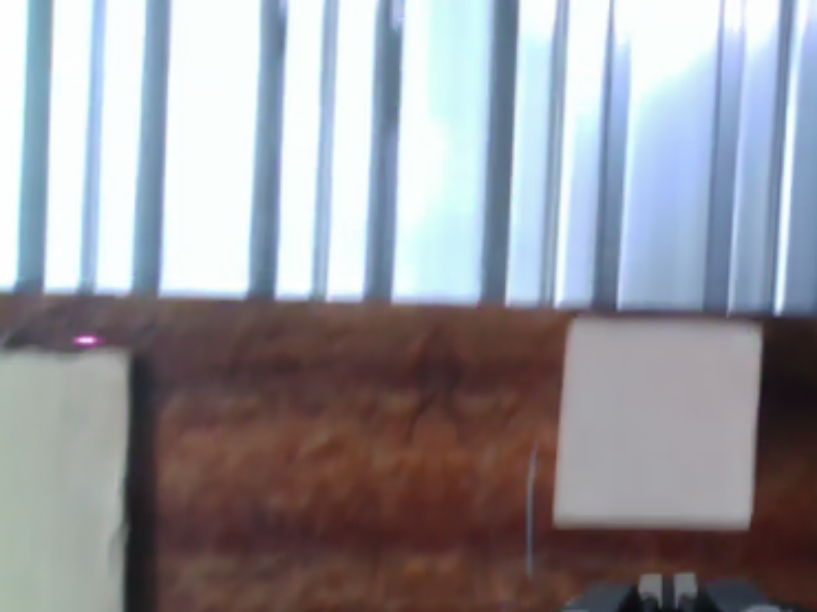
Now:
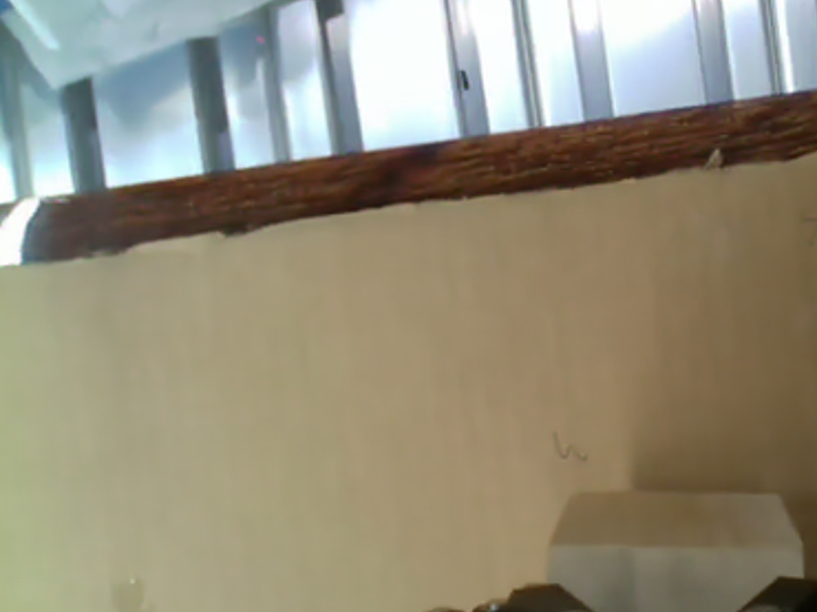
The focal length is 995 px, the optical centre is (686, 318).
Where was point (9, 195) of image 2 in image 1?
out of view
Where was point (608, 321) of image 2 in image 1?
out of view
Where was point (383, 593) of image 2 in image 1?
out of view
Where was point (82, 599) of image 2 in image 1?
out of view
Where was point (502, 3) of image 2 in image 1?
out of view
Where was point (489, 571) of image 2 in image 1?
out of view
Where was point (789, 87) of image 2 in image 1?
[96, 285]
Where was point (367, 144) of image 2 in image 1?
out of view
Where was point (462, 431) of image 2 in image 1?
out of view
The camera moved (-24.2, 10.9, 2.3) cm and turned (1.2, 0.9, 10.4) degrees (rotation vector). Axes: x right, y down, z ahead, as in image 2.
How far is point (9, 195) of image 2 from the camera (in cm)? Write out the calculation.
Same point in image 1: out of view, so can't triangulate
Depth by eye ≈ 30.9 cm
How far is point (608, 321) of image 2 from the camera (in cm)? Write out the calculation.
Same point in image 1: out of view, so can't triangulate
Depth by eye ≈ 31.1 cm
